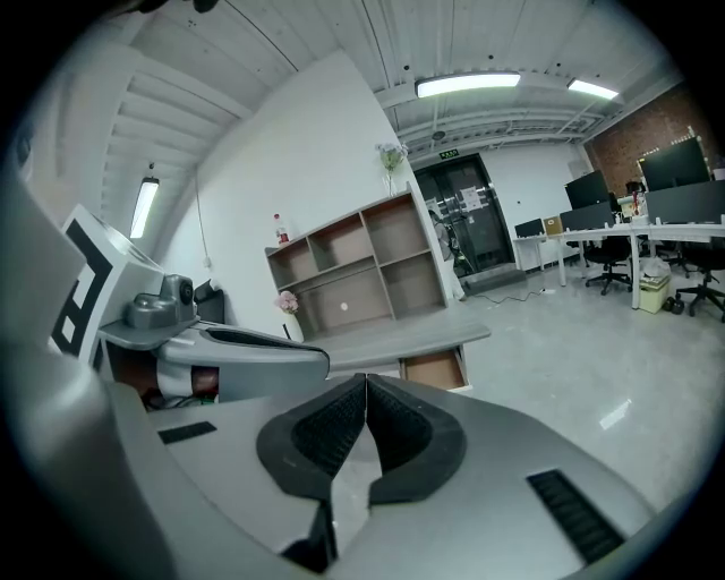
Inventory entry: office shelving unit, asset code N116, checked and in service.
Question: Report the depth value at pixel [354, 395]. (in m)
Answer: 0.086

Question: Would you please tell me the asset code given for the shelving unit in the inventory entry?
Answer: The asset code is N116.

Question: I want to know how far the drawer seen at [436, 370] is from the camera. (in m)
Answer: 0.535

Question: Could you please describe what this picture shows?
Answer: This is a wide-angle view past a closed gripper with black fingers, showing an office with a desk and shelf unit against a white wall, a dark door, and workstations with monitors and chairs on the right.

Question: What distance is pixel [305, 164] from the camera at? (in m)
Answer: 0.907

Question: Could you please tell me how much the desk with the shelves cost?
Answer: I'm afraid the photo doesn't show what the desk cost, so I can't tell.

